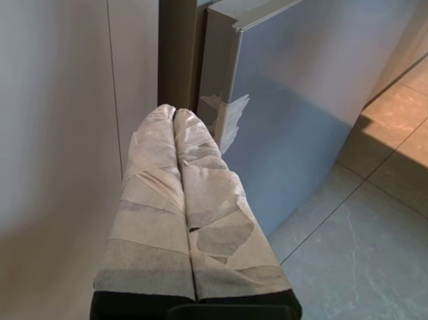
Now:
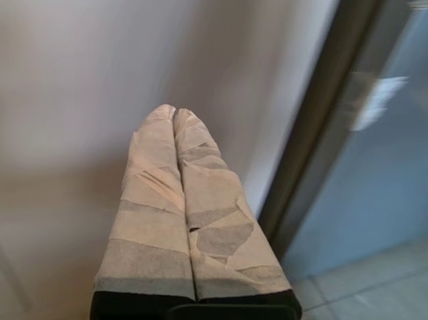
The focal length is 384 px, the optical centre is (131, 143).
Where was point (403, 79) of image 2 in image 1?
[246, 97]
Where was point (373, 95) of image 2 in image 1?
[227, 120]
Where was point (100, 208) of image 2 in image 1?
out of view
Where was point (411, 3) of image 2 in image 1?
[231, 26]
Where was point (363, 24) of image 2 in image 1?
[194, 47]
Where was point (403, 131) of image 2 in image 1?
[263, 135]
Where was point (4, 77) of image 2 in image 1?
out of view
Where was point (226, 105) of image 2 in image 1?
[78, 167]
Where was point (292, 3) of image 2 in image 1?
[112, 46]
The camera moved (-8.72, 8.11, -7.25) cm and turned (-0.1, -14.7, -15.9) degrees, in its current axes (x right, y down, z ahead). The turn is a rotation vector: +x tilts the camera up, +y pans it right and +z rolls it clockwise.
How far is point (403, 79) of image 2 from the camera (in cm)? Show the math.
In image 1: (246, 97)
Lens distortion: too large to triangulate
Estimated depth ~ 49.4 cm
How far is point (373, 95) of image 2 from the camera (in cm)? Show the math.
In image 1: (227, 120)
Lens distortion: too large to triangulate
Estimated depth ~ 50.1 cm
